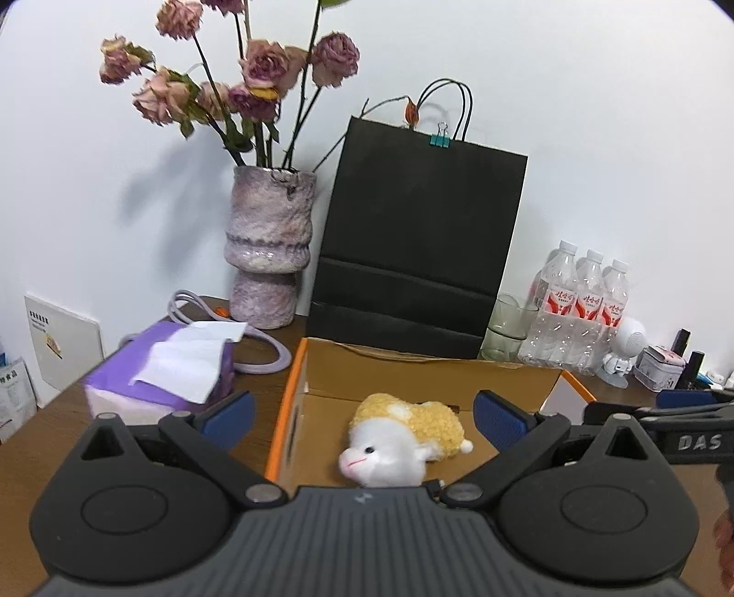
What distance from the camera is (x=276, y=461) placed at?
7.47 inches

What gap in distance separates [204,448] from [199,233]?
0.605 meters

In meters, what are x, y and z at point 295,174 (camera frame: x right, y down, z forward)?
(-0.094, -0.180, 0.429)

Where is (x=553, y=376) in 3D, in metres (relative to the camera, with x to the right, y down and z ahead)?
(0.241, 0.086, 0.389)

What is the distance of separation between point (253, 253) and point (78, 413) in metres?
0.309

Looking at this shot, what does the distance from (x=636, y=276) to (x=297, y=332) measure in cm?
66.0

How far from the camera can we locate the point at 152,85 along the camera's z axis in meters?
0.272

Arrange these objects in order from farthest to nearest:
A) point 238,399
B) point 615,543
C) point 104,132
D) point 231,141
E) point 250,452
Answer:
1. point 104,132
2. point 231,141
3. point 250,452
4. point 238,399
5. point 615,543

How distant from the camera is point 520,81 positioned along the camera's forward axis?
1.452 feet

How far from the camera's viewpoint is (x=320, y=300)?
481 millimetres

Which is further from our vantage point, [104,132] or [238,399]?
[104,132]

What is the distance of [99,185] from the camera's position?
56.1 centimetres

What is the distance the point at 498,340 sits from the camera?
539mm

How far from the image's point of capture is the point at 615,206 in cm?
49.4

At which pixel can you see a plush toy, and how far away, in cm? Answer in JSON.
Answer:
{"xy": [403, 436], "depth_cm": 24.1}

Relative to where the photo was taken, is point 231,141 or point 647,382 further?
point 647,382

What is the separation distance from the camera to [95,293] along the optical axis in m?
0.649

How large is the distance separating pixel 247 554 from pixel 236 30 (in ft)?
2.335
